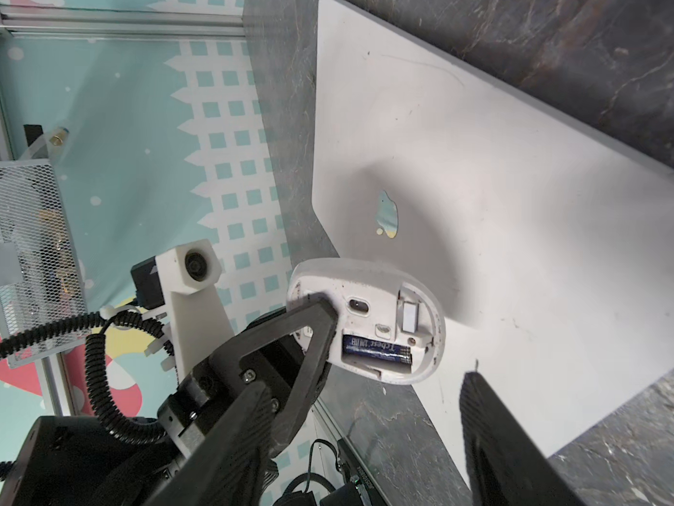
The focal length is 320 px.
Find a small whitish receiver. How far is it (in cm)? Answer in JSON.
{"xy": [409, 314], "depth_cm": 16.6}
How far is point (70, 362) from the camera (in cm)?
54.7
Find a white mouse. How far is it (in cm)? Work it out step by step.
Pixel: (315, 288)
Opposite edges: (288, 290), (445, 344)
Size in the image = sqrt((445 - 288)**2 + (344 - 290)**2) = 166 px
Physical size ~ 9.5 cm
Depth = focal length * physical size / size in the image = 320 * 9.5 / 166 = 18.3 cm
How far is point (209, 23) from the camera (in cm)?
65.2
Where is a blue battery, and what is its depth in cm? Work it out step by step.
Pixel: (375, 348)
Opposite edges: (342, 343), (411, 357)
Size in the image = sqrt((411 - 342)**2 + (357 - 343)**2) = 70 px
Physical size ~ 4.0 cm
Depth = focal length * physical size / size in the image = 320 * 4.0 / 70 = 18.3 cm
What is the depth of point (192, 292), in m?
0.221
